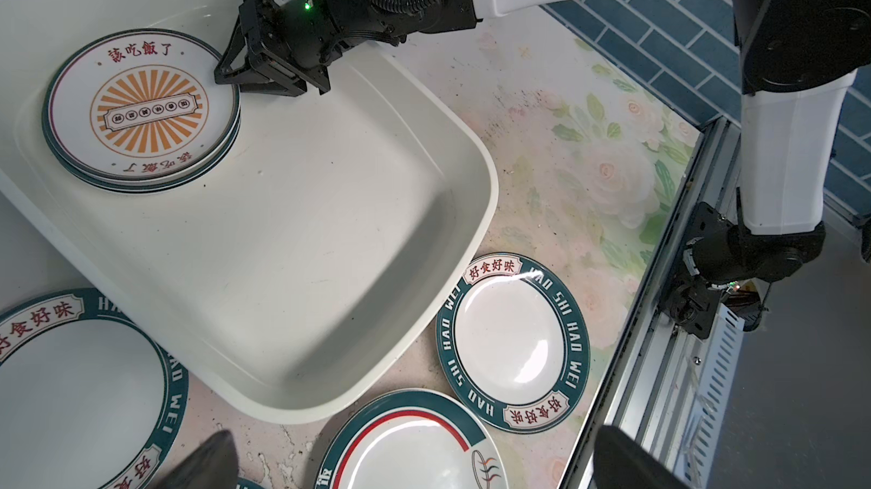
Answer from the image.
Would the thin-ringed plate at (140,114) mostly fit inside a crop of the image's right half? Return JSON.
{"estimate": "no"}
To slide the thin-ringed plate at (140,114) toward the centre of the photo, which side of it should you push on, right or left? Return JSON.
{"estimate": "left"}
